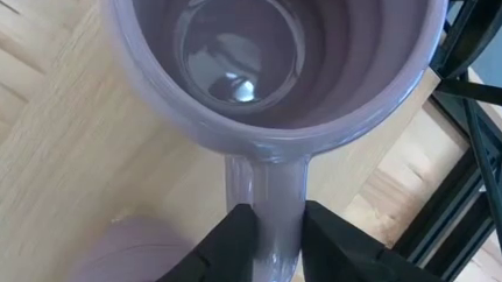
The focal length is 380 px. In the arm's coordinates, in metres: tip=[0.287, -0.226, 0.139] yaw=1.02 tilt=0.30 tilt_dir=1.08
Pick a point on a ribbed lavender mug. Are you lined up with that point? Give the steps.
Ribbed lavender mug: at (269, 39)
Where the gripper would land: (272, 216)
Gap right in the image ~ 0.021 m
Gap up in the image ~ 0.046 m
Image right, in the arm's axes = (cos(yaw), sin(yaw)) = (cos(1.02), sin(1.02)) = (0.523, 0.852)
Image up, in the arm's axes = (-sin(yaw), cos(yaw)) = (-0.852, 0.523)
Move = gap right * image right + gap up * image up = 0.021 * (0.523, 0.852) + 0.046 * (-0.852, 0.523) = (-0.028, 0.042) m
Goal = tip + move = (0.287, -0.226) + (-0.028, 0.042) = (0.259, -0.184) m
Length of the move = sqrt((-0.028)**2 + 0.042**2) = 0.050 m
Lined up (within 0.02 m)? 0.050 >= 0.02, so no
